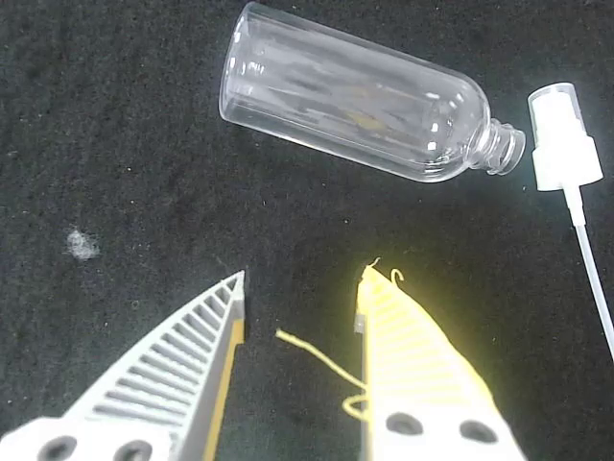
> How far from the camera would you say the uncapped bottle seen at (355, 107) is in metres?
0.157
> If I'm looking through this camera, how far away is pixel (262, 263) in metres?
0.176
> How far is pixel (198, 152) from where the picture was taken in metres?
0.177
> What's the range from the camera to pixel (440, 232) in metres?
0.186
> What distance separates pixel (159, 67) from the camera in metres?
0.179
> What distance separates the uncapped bottle seen at (355, 107) from pixel (427, 211) in metres?
0.059
> What's the depth of pixel (427, 211) in this frame in metres?
0.187
